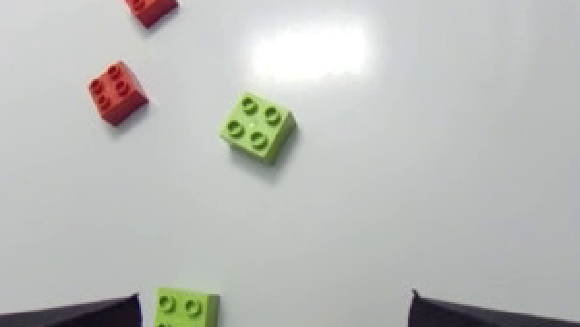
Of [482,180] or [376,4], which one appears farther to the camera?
[376,4]

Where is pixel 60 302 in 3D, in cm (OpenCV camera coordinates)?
(-15.8, 9.5, 26.3)

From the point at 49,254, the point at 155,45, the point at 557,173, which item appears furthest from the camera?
the point at 155,45

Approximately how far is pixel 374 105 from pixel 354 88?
0.054 ft

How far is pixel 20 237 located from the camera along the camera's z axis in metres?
0.285

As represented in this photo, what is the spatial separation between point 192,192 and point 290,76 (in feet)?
0.314

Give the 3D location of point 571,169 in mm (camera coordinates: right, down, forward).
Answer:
(169, 1, 225)

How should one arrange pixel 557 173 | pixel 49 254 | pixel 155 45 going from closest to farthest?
pixel 557 173 → pixel 49 254 → pixel 155 45

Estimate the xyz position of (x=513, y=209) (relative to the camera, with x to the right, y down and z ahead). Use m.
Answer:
(0.128, 0.025, 0.227)

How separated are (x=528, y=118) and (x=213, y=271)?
0.212 meters

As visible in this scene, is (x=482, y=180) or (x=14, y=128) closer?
(x=482, y=180)

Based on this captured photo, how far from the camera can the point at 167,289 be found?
0.232 meters

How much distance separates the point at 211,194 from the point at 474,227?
0.156 metres

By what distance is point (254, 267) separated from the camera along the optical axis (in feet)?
0.807

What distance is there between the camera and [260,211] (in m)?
0.255

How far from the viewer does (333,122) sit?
0.262m

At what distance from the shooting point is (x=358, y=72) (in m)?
0.268

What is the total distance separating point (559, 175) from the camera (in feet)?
0.742

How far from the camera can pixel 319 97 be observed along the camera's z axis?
0.268m

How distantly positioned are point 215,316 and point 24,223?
17.2 cm

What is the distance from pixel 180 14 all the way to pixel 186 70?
2.01 inches

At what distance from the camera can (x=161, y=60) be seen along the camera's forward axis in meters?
0.300

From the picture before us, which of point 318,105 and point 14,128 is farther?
point 14,128
